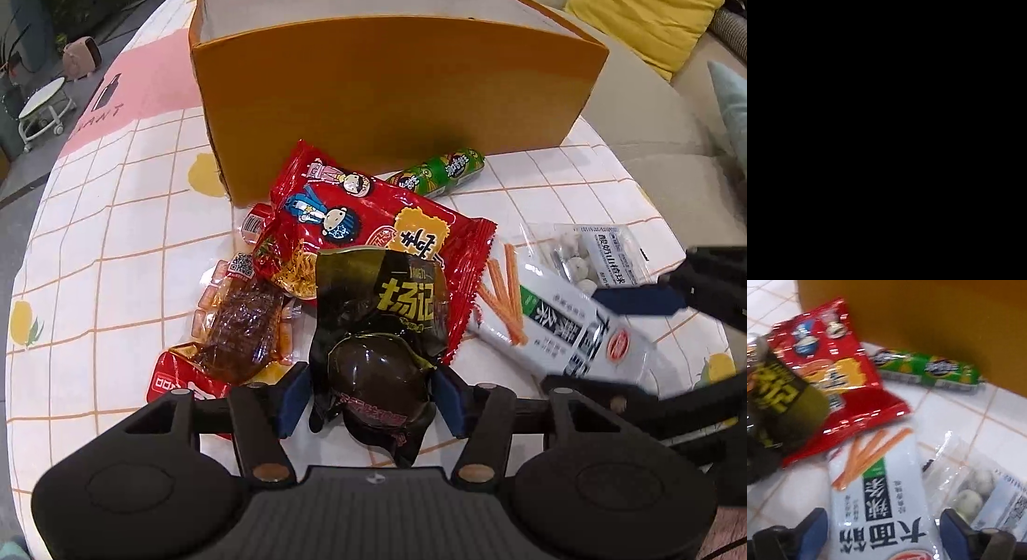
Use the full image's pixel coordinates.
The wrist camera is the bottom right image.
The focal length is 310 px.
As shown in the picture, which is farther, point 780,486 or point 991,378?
point 991,378

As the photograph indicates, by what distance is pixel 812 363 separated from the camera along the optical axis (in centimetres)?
21.2

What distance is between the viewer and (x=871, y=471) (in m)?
0.175

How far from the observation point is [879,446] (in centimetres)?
18.8

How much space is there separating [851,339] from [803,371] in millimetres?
42

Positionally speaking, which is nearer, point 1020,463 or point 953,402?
point 1020,463

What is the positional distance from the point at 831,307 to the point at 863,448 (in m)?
0.121

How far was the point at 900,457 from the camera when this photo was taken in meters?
0.180

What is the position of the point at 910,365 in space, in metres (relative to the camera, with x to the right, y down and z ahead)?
(0.017, -0.041, 0.232)

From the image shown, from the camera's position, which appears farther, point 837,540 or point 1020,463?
point 1020,463

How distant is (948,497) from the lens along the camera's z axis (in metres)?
0.190

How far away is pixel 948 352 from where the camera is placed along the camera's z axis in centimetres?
24.7

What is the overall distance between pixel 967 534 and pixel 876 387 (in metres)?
0.123

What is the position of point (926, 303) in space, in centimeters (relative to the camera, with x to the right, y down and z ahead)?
(2.9, -8.7, 22.0)

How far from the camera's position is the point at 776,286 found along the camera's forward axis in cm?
33.8

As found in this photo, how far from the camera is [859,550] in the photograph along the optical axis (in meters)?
0.144

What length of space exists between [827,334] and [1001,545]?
0.622 ft
